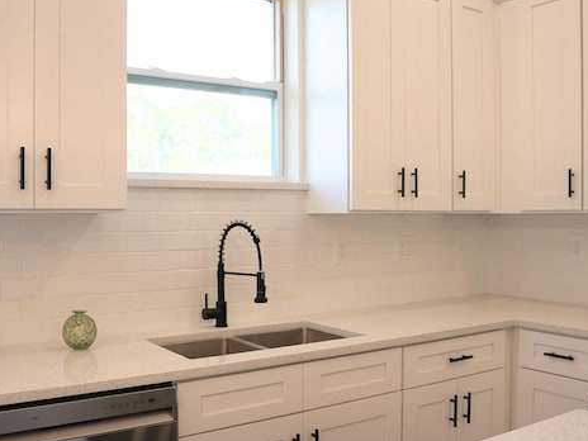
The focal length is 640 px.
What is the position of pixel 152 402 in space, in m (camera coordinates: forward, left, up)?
(1.94, 0.44, -0.56)

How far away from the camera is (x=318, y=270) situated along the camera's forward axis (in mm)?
3162

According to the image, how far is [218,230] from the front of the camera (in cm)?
282

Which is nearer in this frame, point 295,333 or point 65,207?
point 65,207

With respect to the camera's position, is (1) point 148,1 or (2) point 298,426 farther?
(1) point 148,1

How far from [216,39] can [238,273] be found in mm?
1105

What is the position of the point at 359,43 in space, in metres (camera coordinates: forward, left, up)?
(2.87, -0.29, 0.79)

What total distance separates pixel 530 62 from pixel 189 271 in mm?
2032

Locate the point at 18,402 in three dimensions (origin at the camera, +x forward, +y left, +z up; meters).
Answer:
(1.73, 0.77, -0.51)

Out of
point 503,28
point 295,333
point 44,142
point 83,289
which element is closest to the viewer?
point 44,142

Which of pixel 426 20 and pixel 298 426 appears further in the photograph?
pixel 426 20

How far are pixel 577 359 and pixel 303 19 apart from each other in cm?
198

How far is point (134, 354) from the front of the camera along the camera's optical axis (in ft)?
7.26

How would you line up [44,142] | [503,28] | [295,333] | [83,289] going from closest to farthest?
[44,142] < [83,289] < [295,333] < [503,28]

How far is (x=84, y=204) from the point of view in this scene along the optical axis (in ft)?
7.01

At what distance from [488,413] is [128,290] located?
5.60 feet

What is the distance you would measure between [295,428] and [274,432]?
0.31 feet

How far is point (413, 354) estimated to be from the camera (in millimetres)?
2635

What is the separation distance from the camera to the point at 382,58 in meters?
2.95

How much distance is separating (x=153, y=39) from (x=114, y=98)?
728mm

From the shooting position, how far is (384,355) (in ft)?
8.33

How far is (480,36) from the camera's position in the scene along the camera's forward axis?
335 centimetres

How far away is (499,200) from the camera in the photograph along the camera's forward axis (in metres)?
3.45
